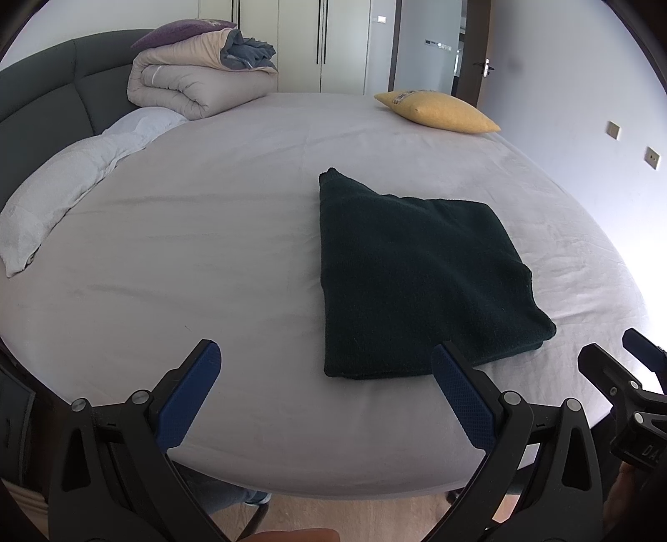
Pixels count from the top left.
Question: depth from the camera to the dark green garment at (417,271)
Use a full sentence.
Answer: The depth of the dark green garment at (417,271) is 0.231 meters.

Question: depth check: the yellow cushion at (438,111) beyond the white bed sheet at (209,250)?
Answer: Yes

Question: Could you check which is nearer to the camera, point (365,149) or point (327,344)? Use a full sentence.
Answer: Measured from the camera, the closer of point (365,149) and point (327,344) is point (327,344).

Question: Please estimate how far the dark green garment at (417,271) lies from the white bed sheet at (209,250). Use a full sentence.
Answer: Going straight from the dark green garment at (417,271) to the white bed sheet at (209,250) covers 0.246 meters.

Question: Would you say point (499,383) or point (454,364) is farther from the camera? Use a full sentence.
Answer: Ranking point (499,383) and point (454,364) by depth, the farther comes out as point (499,383).

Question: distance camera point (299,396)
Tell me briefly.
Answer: From the lens, point (299,396) is about 0.185 meters away.

